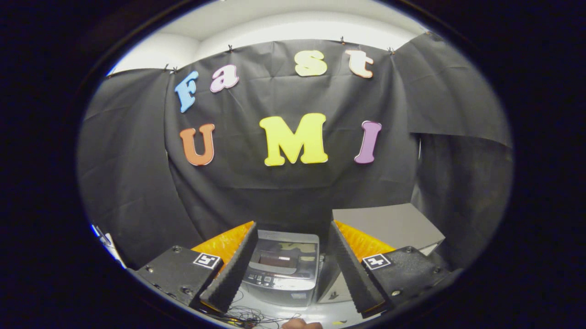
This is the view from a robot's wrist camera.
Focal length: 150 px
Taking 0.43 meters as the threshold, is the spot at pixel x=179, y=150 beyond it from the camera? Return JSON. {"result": true}
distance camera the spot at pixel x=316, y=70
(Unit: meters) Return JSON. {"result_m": 0.68}
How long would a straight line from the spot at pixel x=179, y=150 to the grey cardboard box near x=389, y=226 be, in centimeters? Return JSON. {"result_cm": 133}
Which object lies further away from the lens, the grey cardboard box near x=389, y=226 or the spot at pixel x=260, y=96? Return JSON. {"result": "spot at pixel x=260, y=96"}
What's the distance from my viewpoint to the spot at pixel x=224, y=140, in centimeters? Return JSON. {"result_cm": 82}
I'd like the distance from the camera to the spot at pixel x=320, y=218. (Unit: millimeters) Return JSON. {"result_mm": 955}
